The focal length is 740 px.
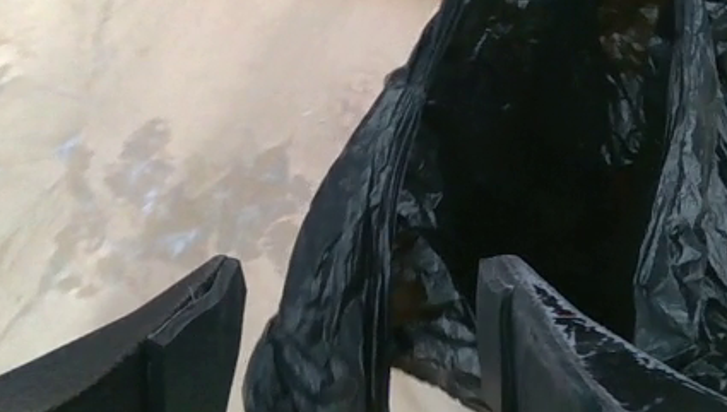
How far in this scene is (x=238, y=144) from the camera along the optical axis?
1.641 feet

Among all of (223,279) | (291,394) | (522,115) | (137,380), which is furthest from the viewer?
(522,115)

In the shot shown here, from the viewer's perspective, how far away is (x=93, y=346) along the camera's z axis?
10.1 centimetres

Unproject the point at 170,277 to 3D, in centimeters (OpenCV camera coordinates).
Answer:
(-11.9, 4.4, 46.8)

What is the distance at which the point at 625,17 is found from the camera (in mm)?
280

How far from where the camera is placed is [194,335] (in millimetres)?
118

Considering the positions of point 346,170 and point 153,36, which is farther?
point 153,36

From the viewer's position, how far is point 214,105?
20.07 inches

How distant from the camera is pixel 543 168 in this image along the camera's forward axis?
0.955ft

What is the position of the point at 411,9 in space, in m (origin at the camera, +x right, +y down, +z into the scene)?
(0.036, -0.148, 0.543)

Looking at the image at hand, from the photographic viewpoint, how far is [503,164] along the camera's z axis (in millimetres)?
279

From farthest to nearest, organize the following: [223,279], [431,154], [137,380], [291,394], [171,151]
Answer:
[171,151], [431,154], [291,394], [223,279], [137,380]

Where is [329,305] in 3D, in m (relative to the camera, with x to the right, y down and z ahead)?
(-0.009, 0.025, 0.194)

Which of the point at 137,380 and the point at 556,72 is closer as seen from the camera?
the point at 137,380

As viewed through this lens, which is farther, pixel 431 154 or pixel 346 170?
pixel 431 154

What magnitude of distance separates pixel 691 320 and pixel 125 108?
1.348 feet

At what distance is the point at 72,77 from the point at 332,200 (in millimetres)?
376

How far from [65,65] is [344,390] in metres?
0.412

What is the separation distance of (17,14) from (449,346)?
459mm

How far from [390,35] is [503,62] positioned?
0.275 metres

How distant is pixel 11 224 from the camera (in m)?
0.476

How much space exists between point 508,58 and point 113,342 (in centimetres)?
20.5

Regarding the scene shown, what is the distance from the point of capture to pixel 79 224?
0.477 meters
